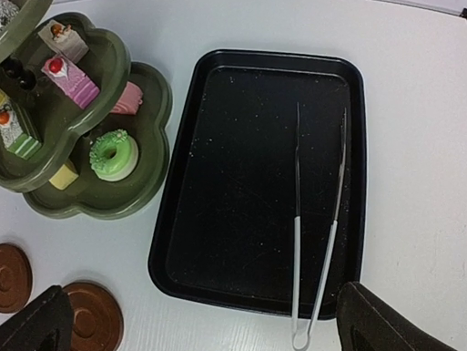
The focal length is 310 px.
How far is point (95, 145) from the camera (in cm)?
41.2
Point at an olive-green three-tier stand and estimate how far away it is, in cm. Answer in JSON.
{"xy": [68, 129], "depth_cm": 28.7}
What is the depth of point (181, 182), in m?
0.401
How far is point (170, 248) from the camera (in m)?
0.370
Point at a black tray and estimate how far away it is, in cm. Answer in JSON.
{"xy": [222, 252], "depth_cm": 35.8}
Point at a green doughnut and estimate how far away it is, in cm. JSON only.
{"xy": [115, 149], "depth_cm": 41.5}
